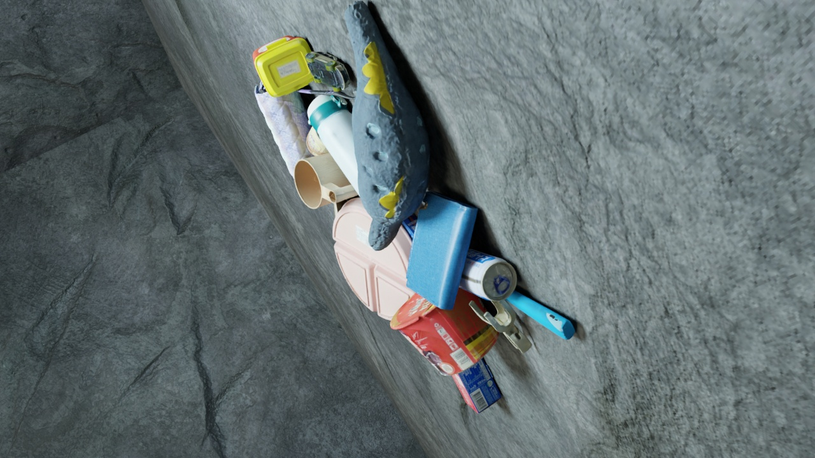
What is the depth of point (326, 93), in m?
0.865
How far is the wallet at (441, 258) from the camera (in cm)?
74.4
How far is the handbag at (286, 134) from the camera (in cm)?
110.0
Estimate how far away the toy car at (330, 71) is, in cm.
84.5
